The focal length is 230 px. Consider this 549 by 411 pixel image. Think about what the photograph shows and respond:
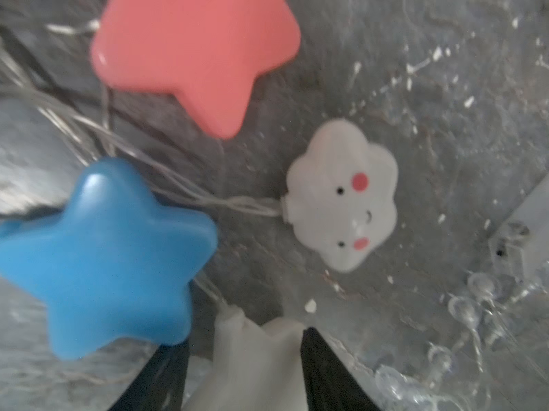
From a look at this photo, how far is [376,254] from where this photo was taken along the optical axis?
13.5 cm

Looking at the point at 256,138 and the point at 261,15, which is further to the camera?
the point at 256,138

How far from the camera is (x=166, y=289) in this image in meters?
0.067

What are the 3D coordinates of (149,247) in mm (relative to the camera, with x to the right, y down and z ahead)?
(-35, 11, 61)

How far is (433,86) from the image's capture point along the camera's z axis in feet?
0.405

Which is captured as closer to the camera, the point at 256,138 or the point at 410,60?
the point at 256,138

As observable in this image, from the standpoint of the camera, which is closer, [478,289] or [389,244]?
[389,244]

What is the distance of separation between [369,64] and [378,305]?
12.3 centimetres

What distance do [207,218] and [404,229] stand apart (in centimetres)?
11.8

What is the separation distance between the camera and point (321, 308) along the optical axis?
126 mm

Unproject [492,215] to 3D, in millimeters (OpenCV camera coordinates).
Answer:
(149, 7, 177)

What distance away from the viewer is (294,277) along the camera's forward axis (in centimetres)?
11.3

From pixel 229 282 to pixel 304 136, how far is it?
0.066 meters

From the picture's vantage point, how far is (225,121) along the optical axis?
0.213ft

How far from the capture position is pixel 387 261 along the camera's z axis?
0.140 m

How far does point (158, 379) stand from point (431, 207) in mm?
157

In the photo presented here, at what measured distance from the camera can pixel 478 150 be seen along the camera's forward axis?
0.152 metres
